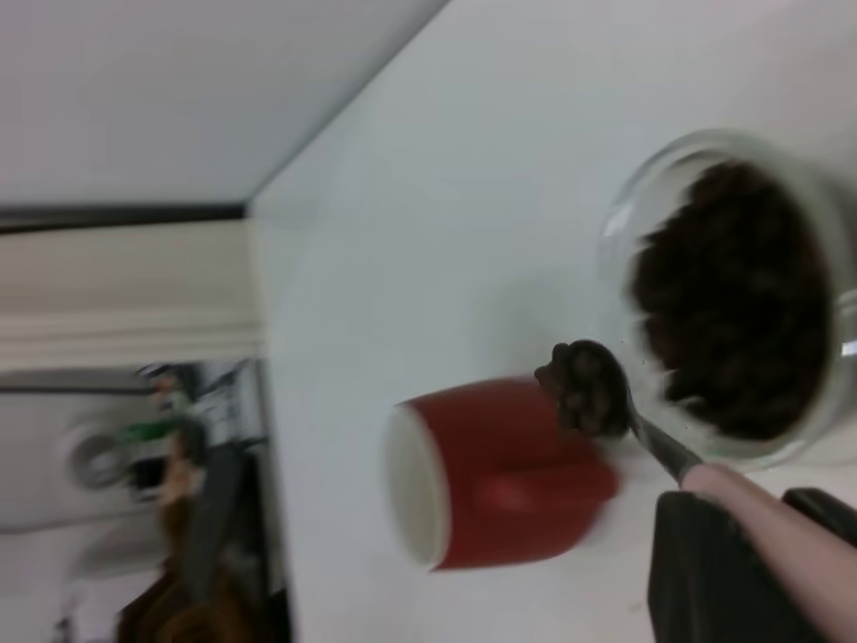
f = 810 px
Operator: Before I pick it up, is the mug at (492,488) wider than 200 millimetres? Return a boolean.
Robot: false
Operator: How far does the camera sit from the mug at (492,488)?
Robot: I'd estimate 0.338 metres.
